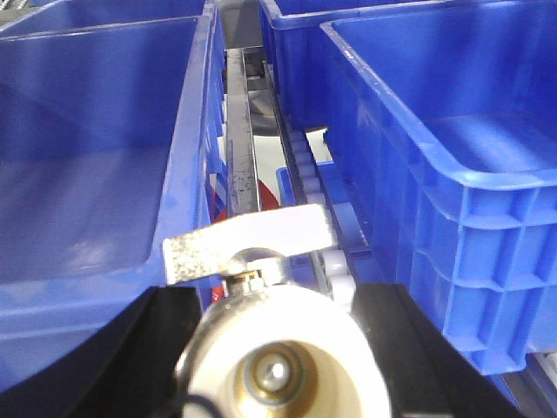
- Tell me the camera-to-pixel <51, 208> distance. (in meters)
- 0.520 metres
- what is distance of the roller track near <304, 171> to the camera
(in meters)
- 0.572 metres
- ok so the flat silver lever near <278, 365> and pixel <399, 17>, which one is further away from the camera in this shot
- pixel <399, 17>
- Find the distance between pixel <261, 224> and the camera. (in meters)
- 0.112 metres
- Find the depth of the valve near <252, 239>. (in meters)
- 0.110 metres
